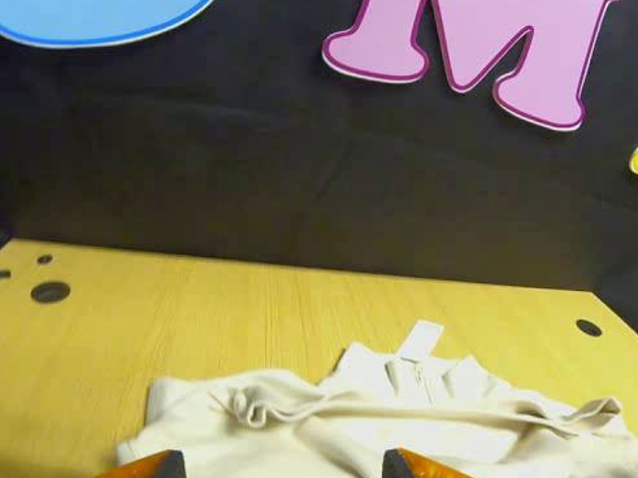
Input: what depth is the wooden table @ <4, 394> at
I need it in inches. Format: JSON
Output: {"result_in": 11.4}
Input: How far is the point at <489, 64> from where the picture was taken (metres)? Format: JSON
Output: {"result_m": 0.358}
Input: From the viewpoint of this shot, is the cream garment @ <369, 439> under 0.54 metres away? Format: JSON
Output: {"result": true}
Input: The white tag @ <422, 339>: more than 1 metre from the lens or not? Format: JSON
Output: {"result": false}
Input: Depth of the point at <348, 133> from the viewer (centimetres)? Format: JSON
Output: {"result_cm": 43.2}
